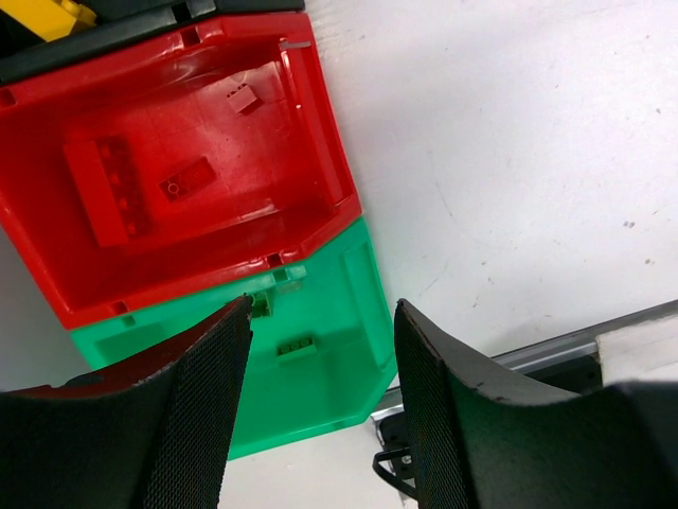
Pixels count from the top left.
Question: Which is the closer one to the gripper tips, the red bin @ (323, 133) or the small green lego @ (295, 346)?
Answer: the red bin

Question: In order to align with the green bin @ (366, 281), should the arm translate left or right?
Answer: right

Question: How big is the sideways gap from the hand to the red lego @ (185, 180), and which way?
Answer: left: 9.7 cm

Question: The red lego @ (185, 180) — how far ahead of the fingertips along the approach axis?
Answer: 13.2 cm

Question: Could you estimate how far the green bin @ (366, 281) is from the camera?
Answer: 27.5 cm

